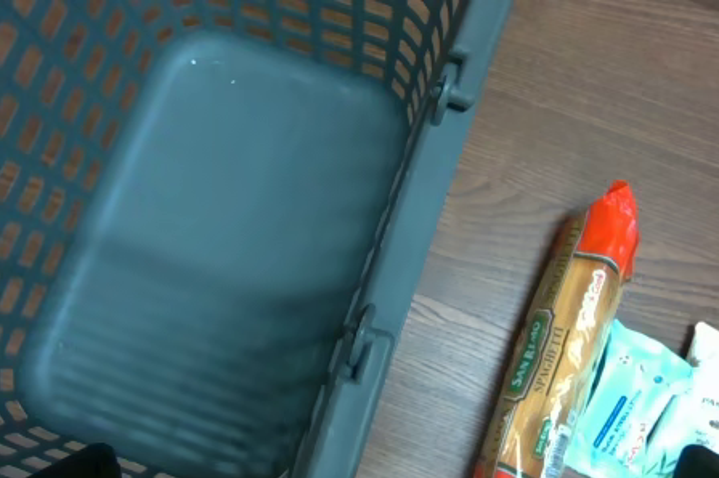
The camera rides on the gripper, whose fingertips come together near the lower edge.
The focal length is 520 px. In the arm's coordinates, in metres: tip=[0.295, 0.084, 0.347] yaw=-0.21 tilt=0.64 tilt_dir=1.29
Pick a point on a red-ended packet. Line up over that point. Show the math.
Red-ended packet: pixel (565, 328)
Spot straight below the gripper: (371, 433)
Error right in the image ≈ 0.157 m
Error up in the image ≈ 0.061 m
Image right, in the arm's axes = (cos(yaw), sin(yaw)) = (cos(-0.21), sin(-0.21)) = (0.978, -0.208)
Image up, in the arm's axes = (-sin(yaw), cos(yaw)) = (0.208, 0.978)
Move = error right × image right + error up × image up = 0.157 × (0.978, -0.208) + 0.061 × (0.208, 0.978) = (0.166, 0.027) m
Target = tip + move = (0.295, 0.084) + (0.166, 0.027) = (0.461, 0.111) m
Distance to move = √(0.166² + 0.027²) = 0.168 m
Lined up before moving (within 0.02 m)? 0.168 ≥ 0.02, so no
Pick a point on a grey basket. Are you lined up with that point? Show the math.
Grey basket: pixel (166, 166)
Spot straight below the gripper: (371, 433)
Error right in the image ≈ -0.172 m
Error up in the image ≈ 0.197 m
Image right, in the arm's axes = (cos(yaw), sin(yaw)) = (cos(-0.21), sin(-0.21)) = (0.978, -0.208)
Image up, in the arm's axes = (-sin(yaw), cos(yaw)) = (0.208, 0.978)
Move = error right × image right + error up × image up = -0.172 × (0.978, -0.208) + 0.197 × (0.208, 0.978) = (-0.127, 0.228) m
Target = tip + move = (0.295, 0.084) + (-0.127, 0.228) = (0.168, 0.312) m
Distance to move = √((-0.127)² + 0.228²) = 0.261 m
Lined up (within 0.02 m)? 0.261 ≥ 0.02, so no
